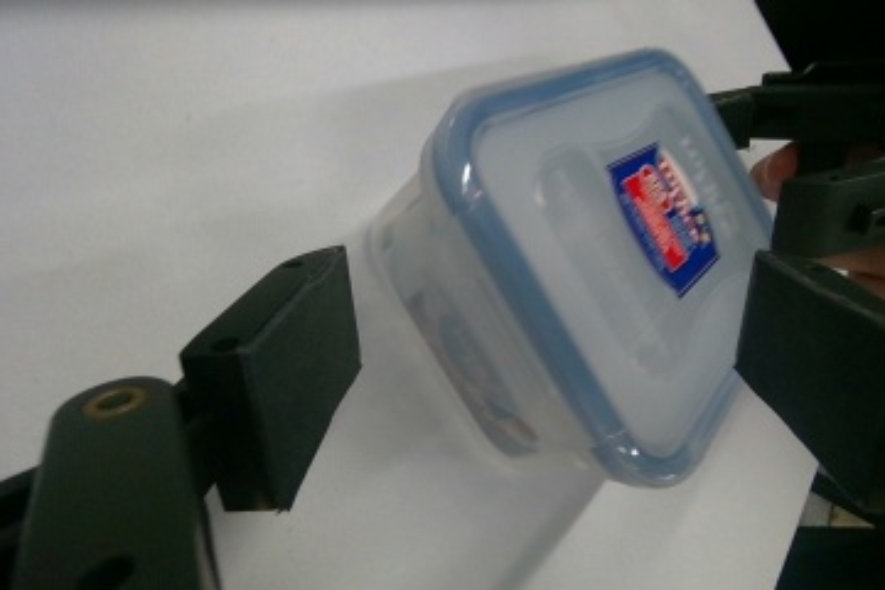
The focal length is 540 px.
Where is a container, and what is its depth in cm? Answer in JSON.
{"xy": [569, 234], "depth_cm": 11.2}
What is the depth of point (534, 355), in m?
0.10
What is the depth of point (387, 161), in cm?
15.2
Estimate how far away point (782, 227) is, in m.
0.15
